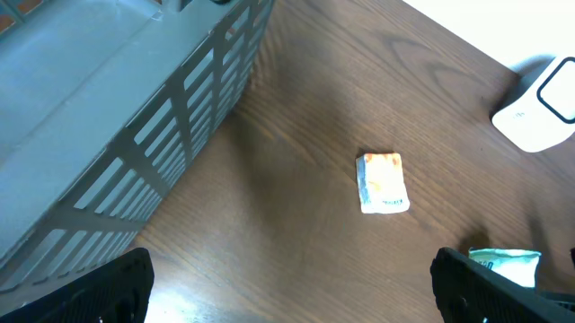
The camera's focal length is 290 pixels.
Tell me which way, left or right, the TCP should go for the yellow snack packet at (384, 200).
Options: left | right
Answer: right
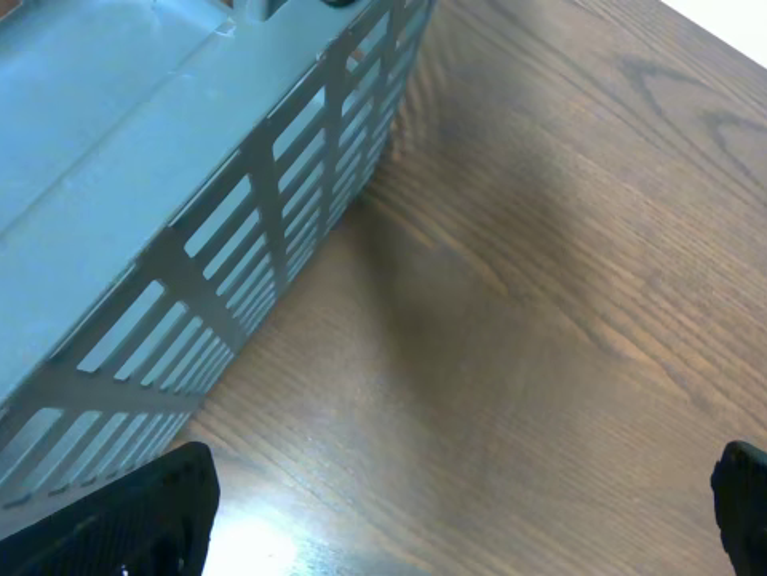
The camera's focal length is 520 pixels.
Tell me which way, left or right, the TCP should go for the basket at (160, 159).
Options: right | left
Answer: left
